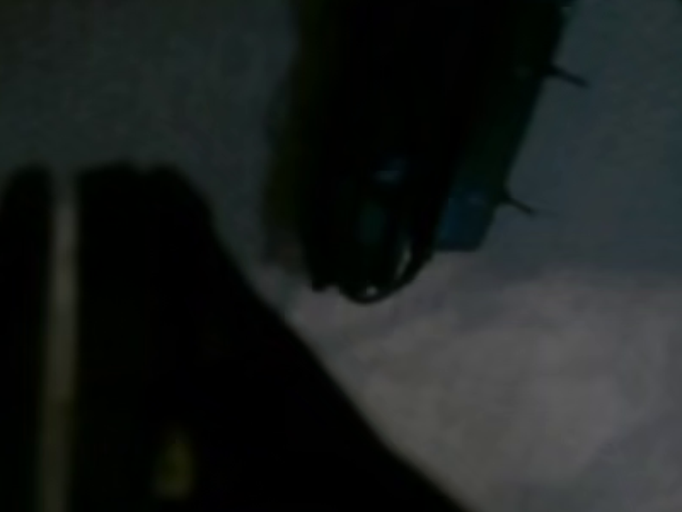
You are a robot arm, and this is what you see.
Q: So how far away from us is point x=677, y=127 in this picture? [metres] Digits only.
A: 0.700
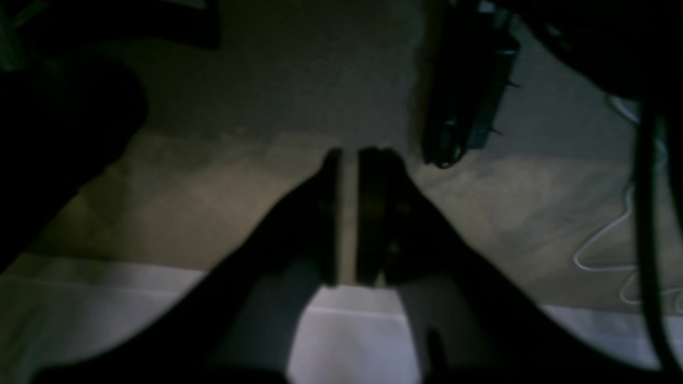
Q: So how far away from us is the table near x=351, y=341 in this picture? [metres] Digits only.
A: 1.043
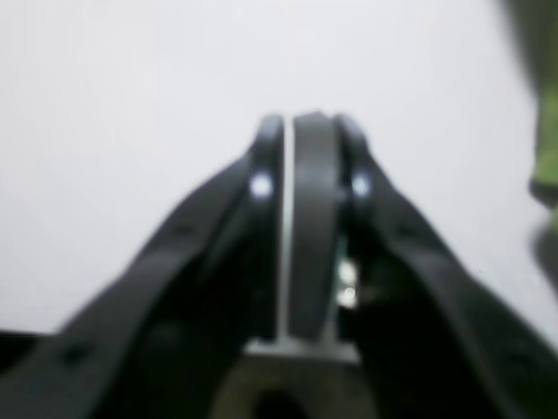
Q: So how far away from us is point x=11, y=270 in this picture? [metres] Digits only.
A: 0.210
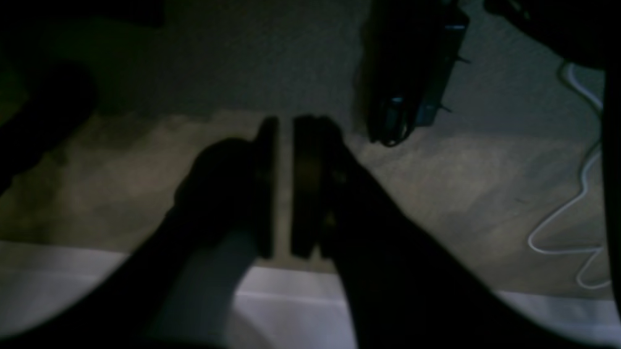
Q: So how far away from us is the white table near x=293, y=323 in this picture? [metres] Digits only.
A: 1.056
